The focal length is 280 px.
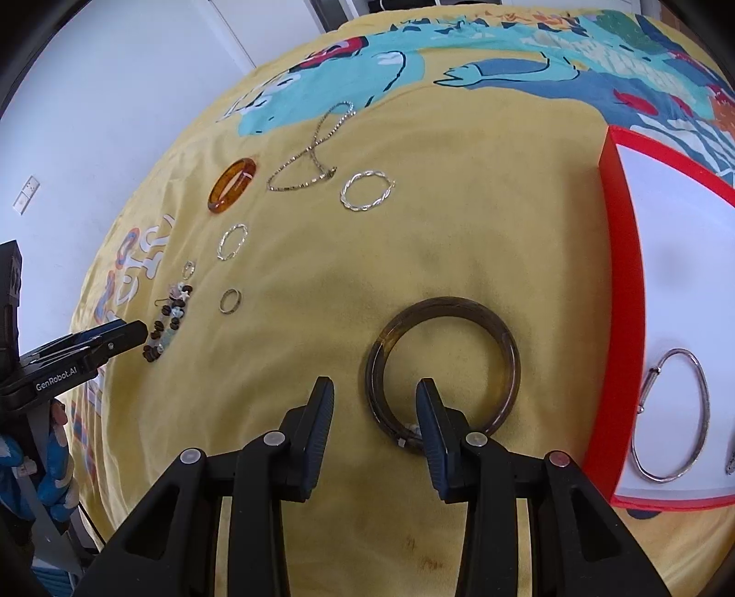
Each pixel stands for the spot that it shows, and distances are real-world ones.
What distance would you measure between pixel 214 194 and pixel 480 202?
29.2 cm

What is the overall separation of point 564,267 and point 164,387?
0.979 feet

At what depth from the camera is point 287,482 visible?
61mm

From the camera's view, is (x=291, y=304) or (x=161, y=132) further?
(x=161, y=132)

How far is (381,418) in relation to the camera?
128 millimetres

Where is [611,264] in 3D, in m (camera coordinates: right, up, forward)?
(0.130, 0.027, 0.113)

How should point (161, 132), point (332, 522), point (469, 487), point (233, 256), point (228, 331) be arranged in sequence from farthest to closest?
point (161, 132) > point (233, 256) > point (228, 331) > point (332, 522) > point (469, 487)

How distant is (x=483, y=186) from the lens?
0.159 meters

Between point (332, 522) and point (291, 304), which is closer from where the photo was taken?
point (332, 522)

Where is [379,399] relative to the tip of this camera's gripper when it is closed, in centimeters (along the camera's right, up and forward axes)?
(0.2, -0.5, 0.3)

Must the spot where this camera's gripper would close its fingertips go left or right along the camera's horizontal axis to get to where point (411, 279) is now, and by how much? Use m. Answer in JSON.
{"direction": "right", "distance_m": 0.019}

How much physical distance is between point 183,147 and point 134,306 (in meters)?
0.466

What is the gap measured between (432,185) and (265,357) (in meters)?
0.155

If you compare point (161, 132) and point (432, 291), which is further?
point (161, 132)

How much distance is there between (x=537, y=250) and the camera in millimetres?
132

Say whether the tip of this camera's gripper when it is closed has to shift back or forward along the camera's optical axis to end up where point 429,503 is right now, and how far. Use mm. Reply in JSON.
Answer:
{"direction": "back", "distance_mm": 24}

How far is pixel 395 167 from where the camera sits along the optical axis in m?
0.192

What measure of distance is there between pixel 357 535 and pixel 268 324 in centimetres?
13.5

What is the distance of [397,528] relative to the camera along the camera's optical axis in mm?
104

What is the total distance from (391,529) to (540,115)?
0.998ft

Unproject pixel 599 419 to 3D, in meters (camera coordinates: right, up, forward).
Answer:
(0.101, -0.047, 0.090)

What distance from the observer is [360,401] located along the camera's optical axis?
0.448ft

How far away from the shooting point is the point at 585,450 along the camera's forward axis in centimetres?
9.0

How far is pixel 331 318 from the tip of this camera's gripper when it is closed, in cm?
5.3

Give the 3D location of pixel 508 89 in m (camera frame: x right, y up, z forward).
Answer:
(0.133, 0.221, 0.190)

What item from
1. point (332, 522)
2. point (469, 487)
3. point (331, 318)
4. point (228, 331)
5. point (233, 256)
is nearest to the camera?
point (469, 487)

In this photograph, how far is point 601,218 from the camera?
123 mm
